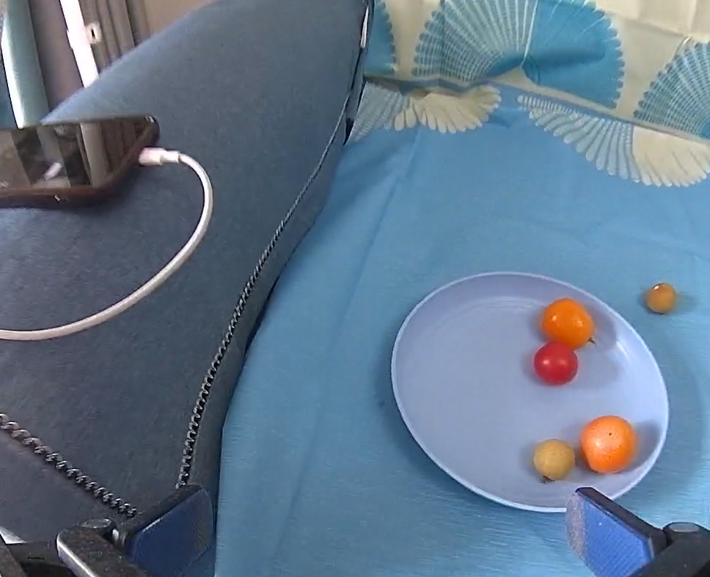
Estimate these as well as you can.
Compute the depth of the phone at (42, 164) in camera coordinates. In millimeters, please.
It's 271 millimeters away.
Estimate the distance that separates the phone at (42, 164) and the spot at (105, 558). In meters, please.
Somewhere around 0.269 meters.
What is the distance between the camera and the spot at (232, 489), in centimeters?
Roughly 27.9 centimeters from the viewpoint.
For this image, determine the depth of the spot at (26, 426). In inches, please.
Estimated at 7.7 inches.
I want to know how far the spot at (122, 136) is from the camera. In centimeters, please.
Roughly 28.3 centimeters.
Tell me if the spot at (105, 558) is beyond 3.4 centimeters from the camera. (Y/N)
Y
